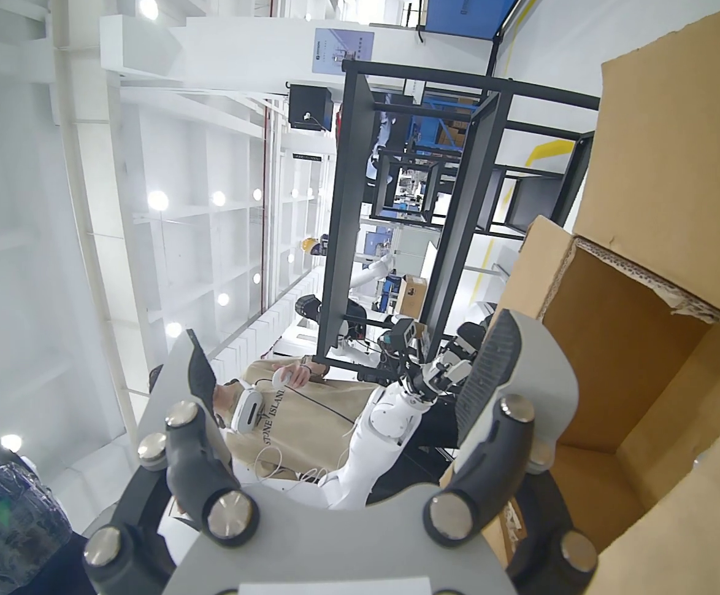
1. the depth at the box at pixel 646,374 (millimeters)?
I'd estimate 279 millimeters.
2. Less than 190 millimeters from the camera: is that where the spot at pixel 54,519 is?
no
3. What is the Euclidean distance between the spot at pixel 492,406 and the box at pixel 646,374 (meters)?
Approximately 0.328 meters.
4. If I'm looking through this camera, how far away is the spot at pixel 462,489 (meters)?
0.061 meters or so.
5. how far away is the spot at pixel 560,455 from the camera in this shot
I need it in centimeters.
30.8 centimeters, roughly.
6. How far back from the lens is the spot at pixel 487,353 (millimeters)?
I'd say 91 millimeters.
